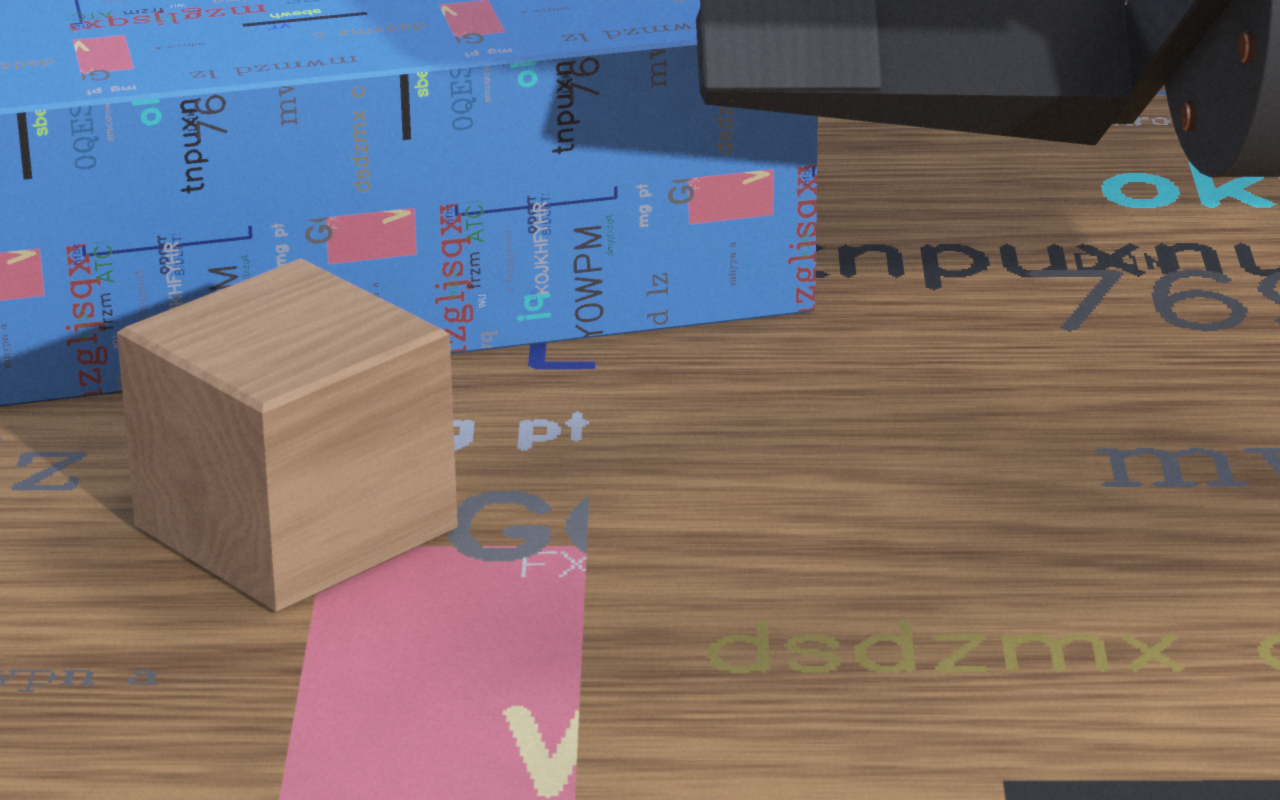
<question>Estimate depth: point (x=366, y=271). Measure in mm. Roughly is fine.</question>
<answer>647</answer>
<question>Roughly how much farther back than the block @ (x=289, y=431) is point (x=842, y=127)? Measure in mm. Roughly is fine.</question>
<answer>188</answer>
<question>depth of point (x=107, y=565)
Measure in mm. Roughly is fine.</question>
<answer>593</answer>
